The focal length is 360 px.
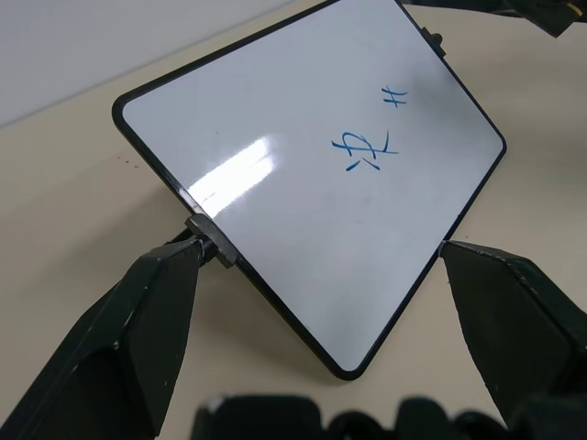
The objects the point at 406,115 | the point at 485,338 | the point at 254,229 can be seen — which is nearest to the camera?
the point at 485,338

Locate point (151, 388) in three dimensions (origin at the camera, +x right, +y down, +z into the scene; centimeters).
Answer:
(-2.7, 3.2, 6.8)

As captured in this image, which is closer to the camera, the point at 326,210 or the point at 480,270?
the point at 480,270

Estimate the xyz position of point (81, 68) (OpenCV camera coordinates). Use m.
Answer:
(-0.251, -0.182, 0.421)

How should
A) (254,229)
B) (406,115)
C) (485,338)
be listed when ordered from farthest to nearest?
1. (406,115)
2. (254,229)
3. (485,338)

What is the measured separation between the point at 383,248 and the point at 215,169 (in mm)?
117

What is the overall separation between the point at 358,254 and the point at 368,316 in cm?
3.7

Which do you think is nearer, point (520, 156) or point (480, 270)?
point (480, 270)

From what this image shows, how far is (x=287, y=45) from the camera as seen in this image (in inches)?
9.30

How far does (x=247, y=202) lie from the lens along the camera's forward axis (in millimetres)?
195

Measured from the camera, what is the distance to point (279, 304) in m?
0.188

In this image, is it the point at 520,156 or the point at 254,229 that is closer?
the point at 254,229

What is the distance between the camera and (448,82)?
12.50 inches

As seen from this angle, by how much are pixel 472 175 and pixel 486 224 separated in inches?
1.86

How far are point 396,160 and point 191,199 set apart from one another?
0.151 meters

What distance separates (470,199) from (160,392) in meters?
0.283

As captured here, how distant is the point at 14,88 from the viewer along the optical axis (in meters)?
0.375

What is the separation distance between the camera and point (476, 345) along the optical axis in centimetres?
8.3

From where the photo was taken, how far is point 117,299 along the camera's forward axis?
0.065 m

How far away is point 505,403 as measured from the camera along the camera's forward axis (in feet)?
0.230

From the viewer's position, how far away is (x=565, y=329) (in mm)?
61

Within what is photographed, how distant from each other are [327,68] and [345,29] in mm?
45

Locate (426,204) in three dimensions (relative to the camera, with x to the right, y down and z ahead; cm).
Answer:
(9.7, -1.3, 26.2)
